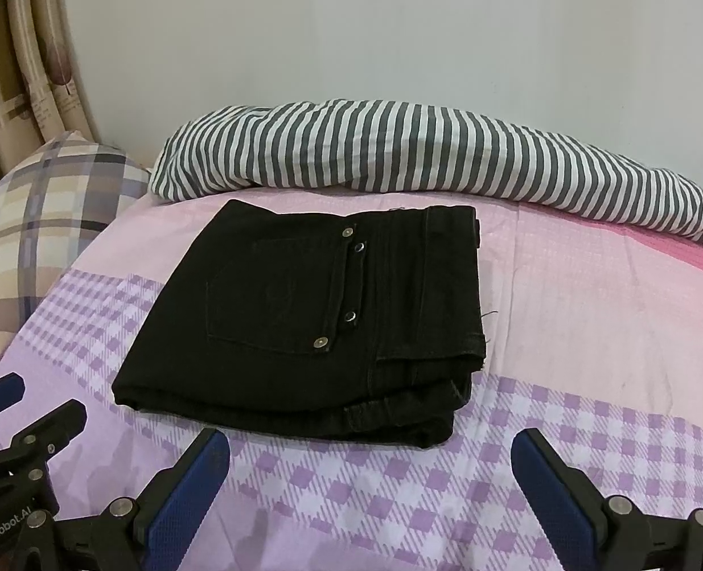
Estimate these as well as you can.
Prompt: In terms of depth, which comes first from the camera: the point at column 538, row 297 or the point at column 183, row 231?
Response: The point at column 538, row 297.

Prompt: Less than 490 mm between the lens and the point at column 381, row 292?
Response: Yes.

Prompt: Estimate the distance from the camera to the point at column 579, row 110. Use millimeters.
Response: ~392 mm.

